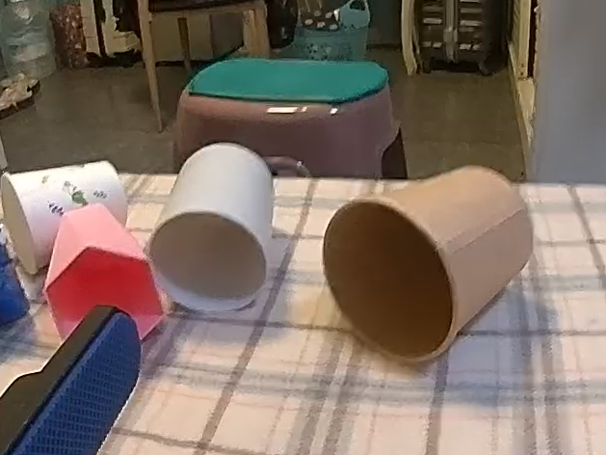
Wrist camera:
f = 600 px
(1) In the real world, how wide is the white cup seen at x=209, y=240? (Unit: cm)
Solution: 6.4
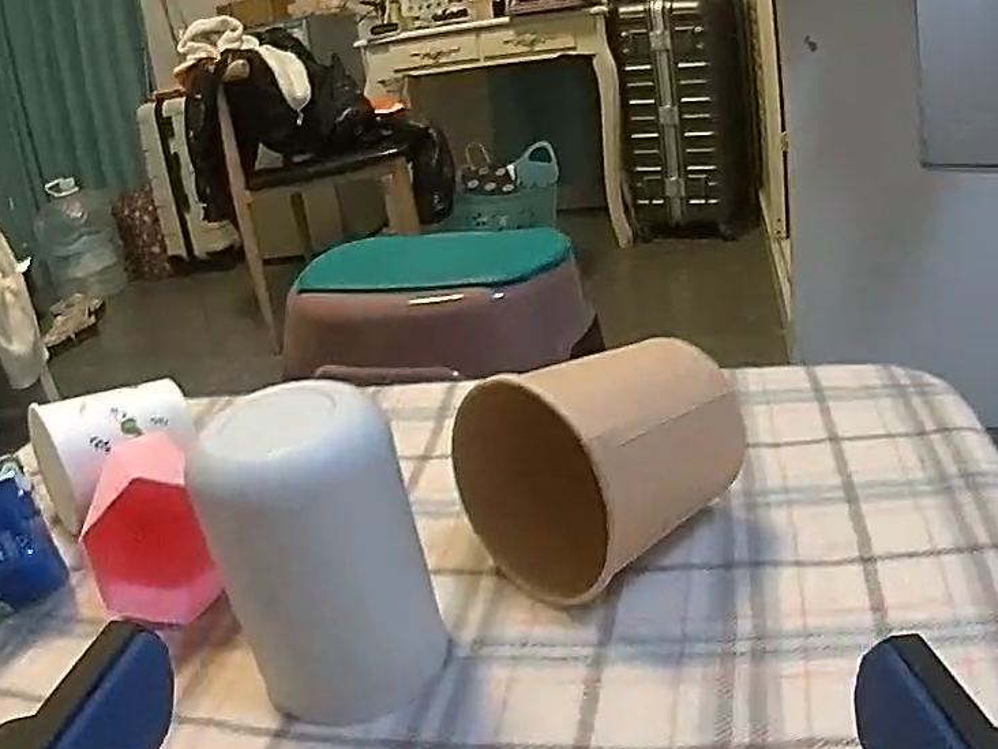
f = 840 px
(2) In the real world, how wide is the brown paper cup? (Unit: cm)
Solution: 7.5
